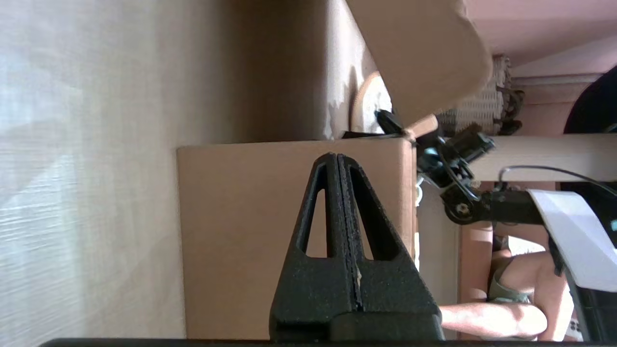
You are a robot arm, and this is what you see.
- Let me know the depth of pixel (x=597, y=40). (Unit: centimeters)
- Around 98.8 cm.
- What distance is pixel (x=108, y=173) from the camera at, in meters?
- 0.137 m.
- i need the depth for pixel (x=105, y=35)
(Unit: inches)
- Somewhere near 5.4 in.
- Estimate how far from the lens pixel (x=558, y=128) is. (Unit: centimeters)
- About 158.9 cm from the camera.
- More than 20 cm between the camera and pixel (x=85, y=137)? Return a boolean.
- false
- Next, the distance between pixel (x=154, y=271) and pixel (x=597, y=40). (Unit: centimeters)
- About 138.3 cm.
